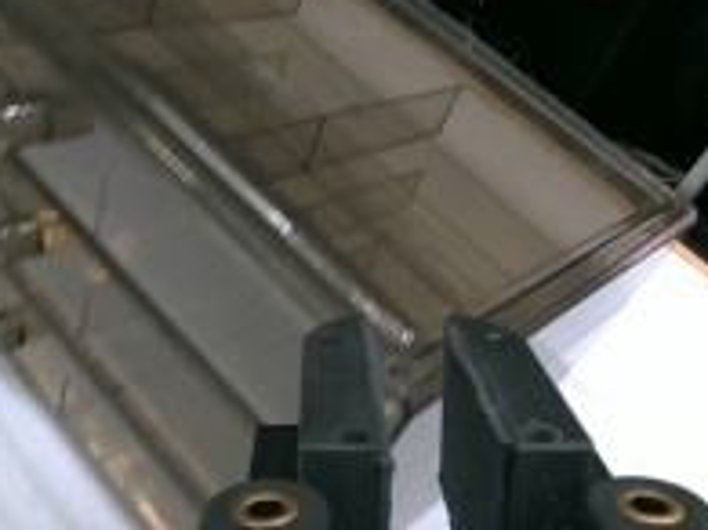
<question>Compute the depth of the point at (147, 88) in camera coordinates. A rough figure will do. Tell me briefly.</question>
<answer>Somewhere near 16 cm.</answer>
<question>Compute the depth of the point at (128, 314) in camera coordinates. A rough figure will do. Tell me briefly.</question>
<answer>Somewhere near 17 cm.</answer>
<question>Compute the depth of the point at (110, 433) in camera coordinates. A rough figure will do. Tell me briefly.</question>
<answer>Somewhere near 19 cm.</answer>
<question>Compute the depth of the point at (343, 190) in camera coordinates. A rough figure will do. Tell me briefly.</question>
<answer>Somewhere near 22 cm.</answer>
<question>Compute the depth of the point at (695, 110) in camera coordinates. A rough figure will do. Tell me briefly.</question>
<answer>Somewhere near 182 cm.</answer>
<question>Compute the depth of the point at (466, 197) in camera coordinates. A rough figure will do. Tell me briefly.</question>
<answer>Somewhere near 24 cm.</answer>
